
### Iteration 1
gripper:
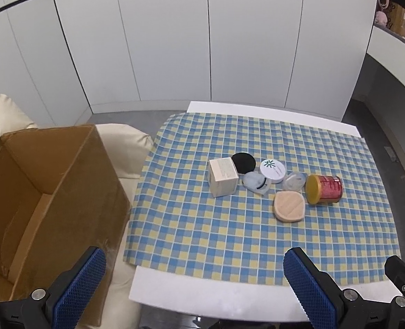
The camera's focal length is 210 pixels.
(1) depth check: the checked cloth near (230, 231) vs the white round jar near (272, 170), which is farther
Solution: the white round jar
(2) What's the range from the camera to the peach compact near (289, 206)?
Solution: 368 millimetres
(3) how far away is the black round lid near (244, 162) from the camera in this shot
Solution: 450 millimetres
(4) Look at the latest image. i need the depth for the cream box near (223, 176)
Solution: 372 millimetres

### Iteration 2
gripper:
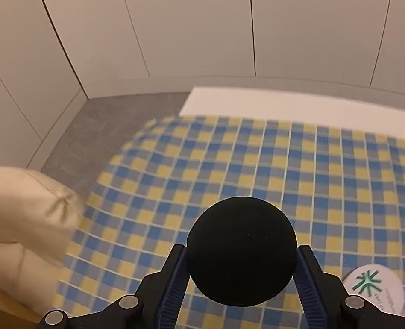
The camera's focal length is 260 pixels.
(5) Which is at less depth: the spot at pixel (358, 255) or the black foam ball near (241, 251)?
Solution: the black foam ball near (241, 251)
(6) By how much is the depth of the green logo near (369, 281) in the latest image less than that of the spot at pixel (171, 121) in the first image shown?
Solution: 399 millimetres
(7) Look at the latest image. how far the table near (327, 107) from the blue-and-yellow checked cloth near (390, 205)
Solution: 152 millimetres
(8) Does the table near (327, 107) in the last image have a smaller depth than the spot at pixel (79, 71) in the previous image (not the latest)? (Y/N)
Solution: Y
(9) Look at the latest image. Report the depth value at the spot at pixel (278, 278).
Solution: 102 millimetres
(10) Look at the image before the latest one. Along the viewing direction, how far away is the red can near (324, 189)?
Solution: 352 millimetres
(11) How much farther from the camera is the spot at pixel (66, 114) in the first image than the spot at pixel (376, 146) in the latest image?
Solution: 922 millimetres
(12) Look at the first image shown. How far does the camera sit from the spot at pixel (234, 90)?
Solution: 1238 millimetres
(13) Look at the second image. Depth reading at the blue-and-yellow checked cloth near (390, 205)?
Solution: 205 millimetres
